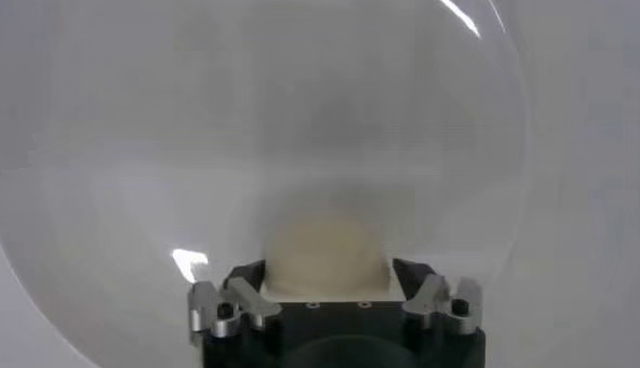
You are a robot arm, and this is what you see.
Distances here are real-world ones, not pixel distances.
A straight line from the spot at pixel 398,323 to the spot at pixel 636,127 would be 24 centimetres long.
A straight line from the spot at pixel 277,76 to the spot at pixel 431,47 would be 10 centimetres long.
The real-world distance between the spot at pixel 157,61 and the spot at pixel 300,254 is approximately 14 centimetres.
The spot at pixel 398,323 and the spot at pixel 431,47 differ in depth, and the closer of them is the spot at pixel 398,323.
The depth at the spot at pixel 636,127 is 26 centimetres.
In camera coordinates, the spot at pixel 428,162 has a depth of 23 centimetres.
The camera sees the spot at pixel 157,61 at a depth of 20 centimetres.
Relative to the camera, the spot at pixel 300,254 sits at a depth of 22 centimetres.
